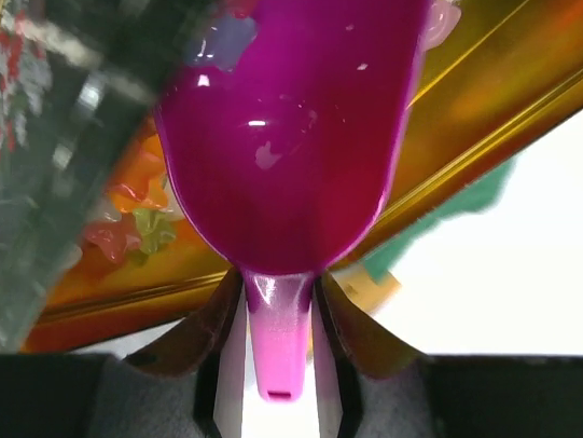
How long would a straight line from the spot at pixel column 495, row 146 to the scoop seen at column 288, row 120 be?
Looks like 135 mm.
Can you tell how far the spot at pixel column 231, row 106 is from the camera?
Roughly 111 mm.
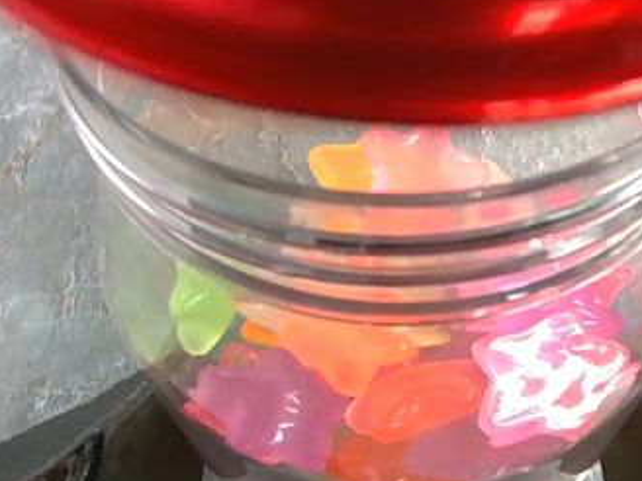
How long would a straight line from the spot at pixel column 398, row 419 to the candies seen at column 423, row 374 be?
Looks like 6 mm.
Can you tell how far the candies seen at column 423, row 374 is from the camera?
Roughly 72 mm.
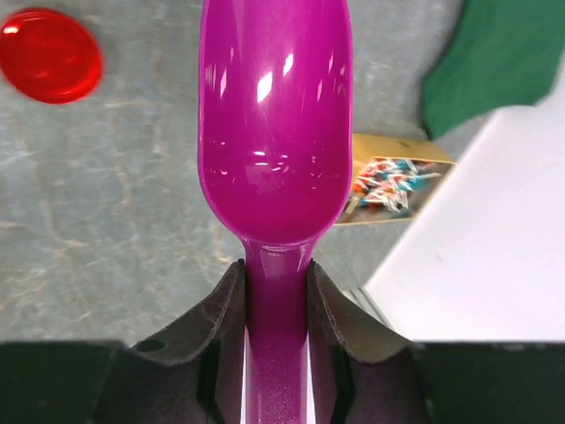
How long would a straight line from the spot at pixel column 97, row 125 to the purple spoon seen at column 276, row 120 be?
Looks like 253 mm.
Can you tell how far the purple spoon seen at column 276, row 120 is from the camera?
Roughly 124 mm.
